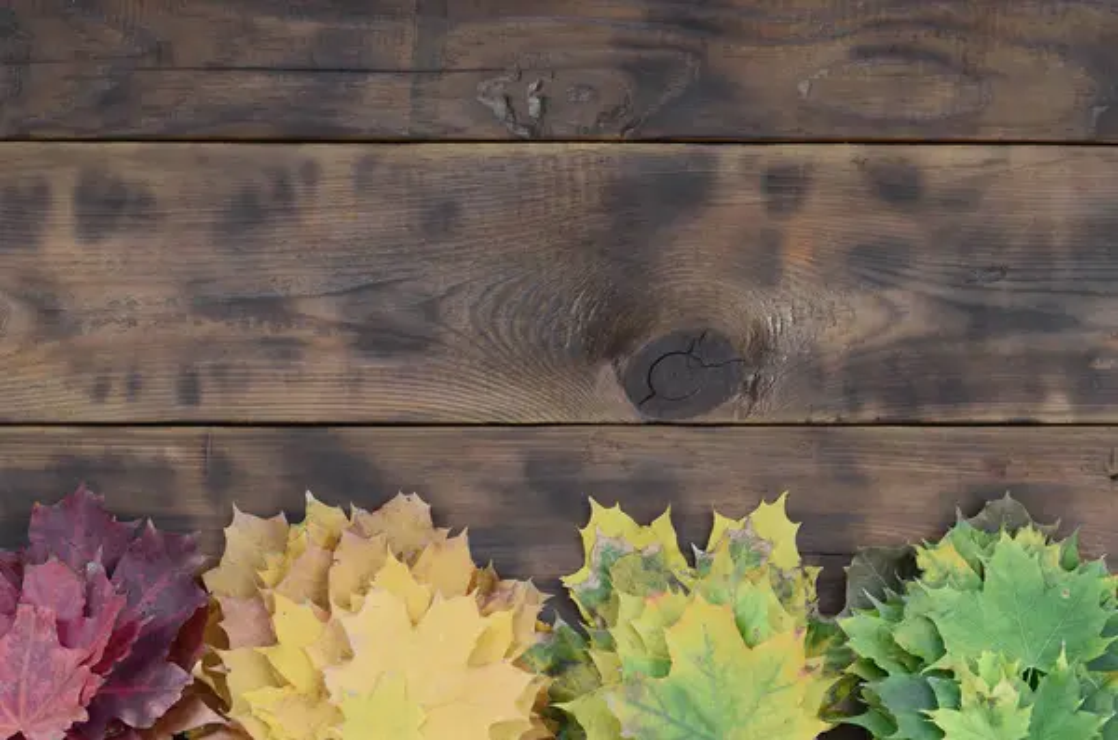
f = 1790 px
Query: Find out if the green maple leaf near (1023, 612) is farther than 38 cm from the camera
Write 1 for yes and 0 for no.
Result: 1
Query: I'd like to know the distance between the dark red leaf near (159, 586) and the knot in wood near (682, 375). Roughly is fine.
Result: about 29 cm
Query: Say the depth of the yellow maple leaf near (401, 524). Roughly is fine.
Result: about 94 cm
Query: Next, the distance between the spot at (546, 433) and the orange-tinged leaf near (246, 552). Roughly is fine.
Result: about 17 cm
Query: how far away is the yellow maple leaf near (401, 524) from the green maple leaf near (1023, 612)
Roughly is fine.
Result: about 32 cm
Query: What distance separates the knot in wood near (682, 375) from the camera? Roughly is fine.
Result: about 96 cm
